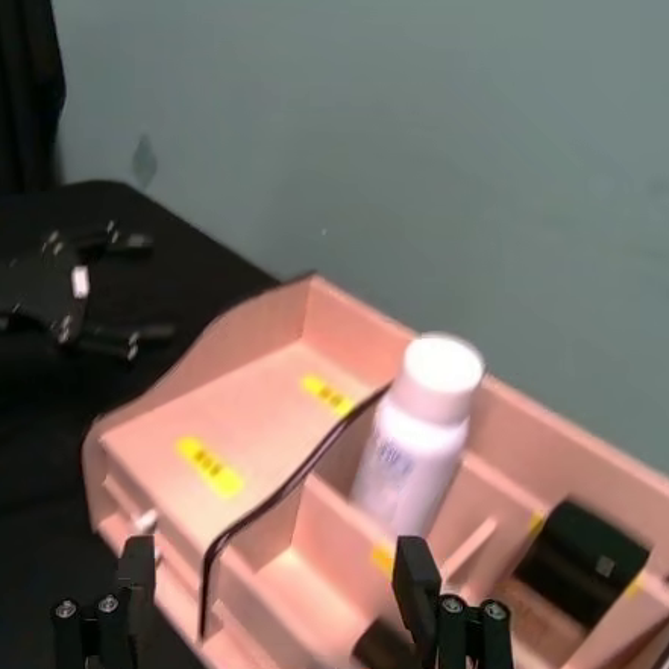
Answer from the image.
Width of the white bottle at 414,434 please. I need it in centimetres. Reply in plain English. -> About 4.1 centimeters.
Compute the depth of the small black box at 577,559 in camera coordinates. I need it in centimetres. Reply in plain English. -> Estimated at 24.1 centimeters.
I want to know how far the white bottle at 414,434 is from the camera. I need it in centimetres. Reply in plain English. -> Close to 26.5 centimeters.
